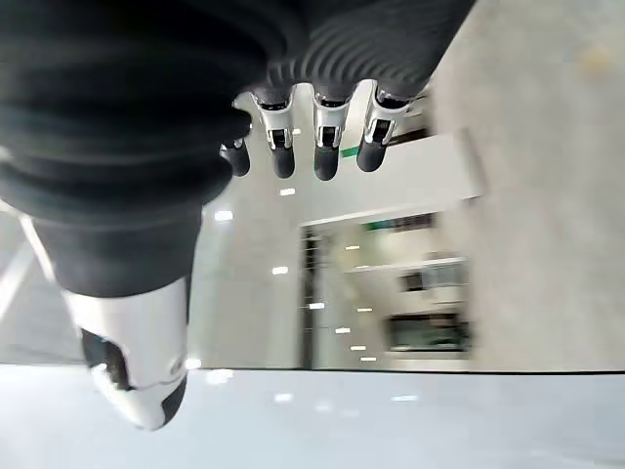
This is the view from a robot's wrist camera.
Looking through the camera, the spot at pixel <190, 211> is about 6.6 centimeters away.
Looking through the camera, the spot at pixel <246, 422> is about 71.4 centimeters away.
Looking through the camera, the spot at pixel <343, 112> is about 13.9 centimeters away.
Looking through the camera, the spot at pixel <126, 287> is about 6.4 centimeters away.
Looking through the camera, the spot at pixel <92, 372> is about 7.4 centimeters away.
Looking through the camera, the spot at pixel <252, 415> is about 71.7 centimeters away.
